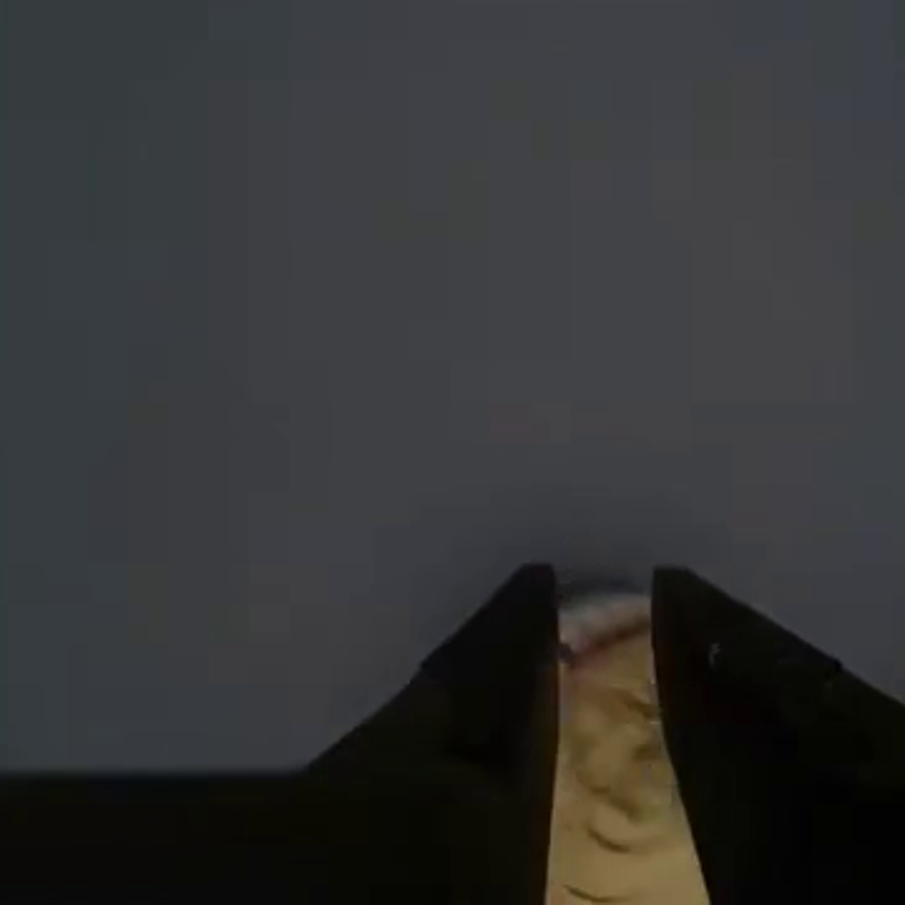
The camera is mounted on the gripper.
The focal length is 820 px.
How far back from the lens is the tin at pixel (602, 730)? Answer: 7.2 in
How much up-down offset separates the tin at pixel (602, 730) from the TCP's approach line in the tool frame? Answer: 2.5 in down
